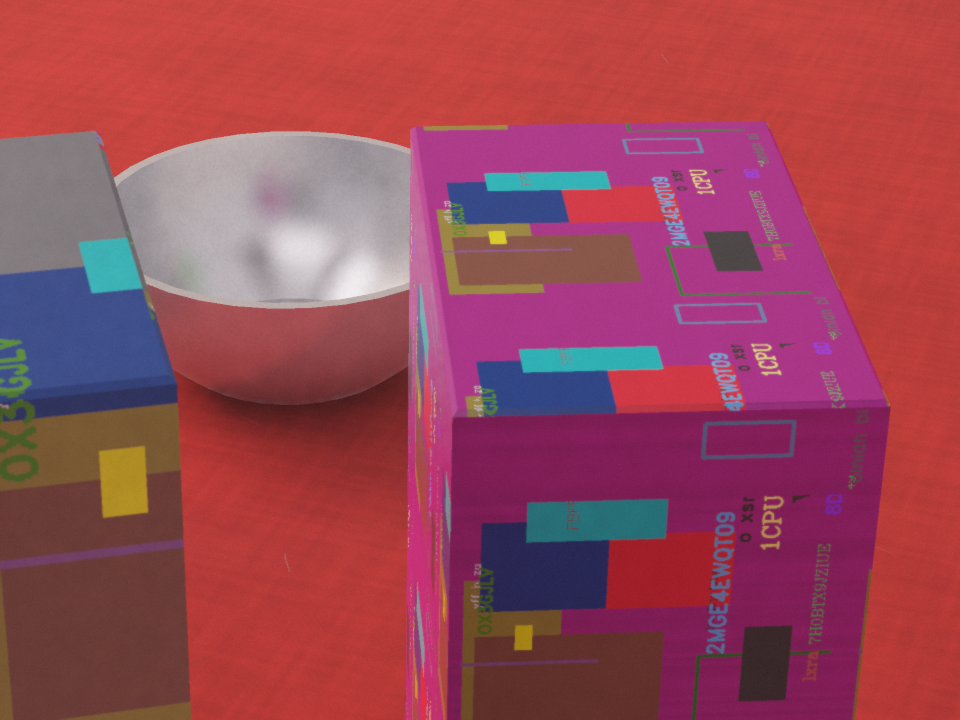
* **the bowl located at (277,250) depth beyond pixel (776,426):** 366mm
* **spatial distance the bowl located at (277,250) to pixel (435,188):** 313mm
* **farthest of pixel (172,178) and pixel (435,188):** pixel (172,178)
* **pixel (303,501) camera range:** 652mm
